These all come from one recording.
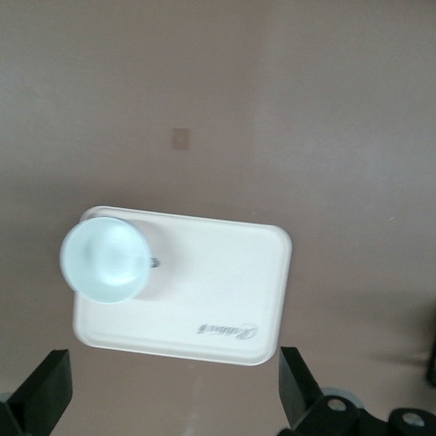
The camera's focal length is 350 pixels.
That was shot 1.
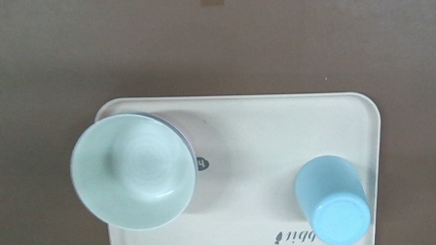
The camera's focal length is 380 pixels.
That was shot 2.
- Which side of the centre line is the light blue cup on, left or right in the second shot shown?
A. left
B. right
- B. right
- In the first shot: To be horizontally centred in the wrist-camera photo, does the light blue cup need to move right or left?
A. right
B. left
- A. right
